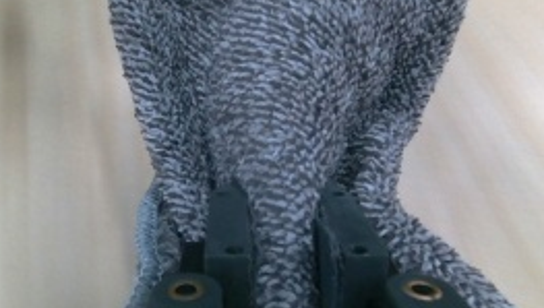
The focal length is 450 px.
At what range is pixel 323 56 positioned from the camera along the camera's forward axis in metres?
0.094

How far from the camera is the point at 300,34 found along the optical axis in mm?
93

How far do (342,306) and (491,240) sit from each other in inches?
5.16

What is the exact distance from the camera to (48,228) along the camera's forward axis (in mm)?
167

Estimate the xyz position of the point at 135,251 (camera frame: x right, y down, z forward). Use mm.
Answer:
(-52, 37, 164)

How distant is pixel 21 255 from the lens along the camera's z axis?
16.0 centimetres

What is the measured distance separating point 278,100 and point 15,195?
137 millimetres

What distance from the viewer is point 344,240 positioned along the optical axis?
7.2cm

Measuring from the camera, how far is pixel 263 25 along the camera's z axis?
0.093m

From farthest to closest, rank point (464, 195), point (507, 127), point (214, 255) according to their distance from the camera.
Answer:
point (507, 127) → point (464, 195) → point (214, 255)

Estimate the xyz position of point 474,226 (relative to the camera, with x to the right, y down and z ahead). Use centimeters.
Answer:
(7.9, 2.9, 18.0)

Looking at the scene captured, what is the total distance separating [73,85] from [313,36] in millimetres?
153

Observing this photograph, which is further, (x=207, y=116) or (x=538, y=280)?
(x=538, y=280)

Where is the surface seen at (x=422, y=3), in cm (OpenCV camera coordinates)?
(3.2, -3.2, 10.1)

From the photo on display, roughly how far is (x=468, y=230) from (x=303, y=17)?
0.409ft

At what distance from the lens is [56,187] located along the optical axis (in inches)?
6.97

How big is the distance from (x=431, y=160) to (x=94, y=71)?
15.9 centimetres

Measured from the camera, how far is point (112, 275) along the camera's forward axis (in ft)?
0.520

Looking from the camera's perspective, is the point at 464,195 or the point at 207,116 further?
the point at 464,195

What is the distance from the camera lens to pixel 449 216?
182 millimetres

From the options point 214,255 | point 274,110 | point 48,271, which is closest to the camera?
point 214,255

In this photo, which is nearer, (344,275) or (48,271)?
(344,275)

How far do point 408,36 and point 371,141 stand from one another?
2.4 centimetres
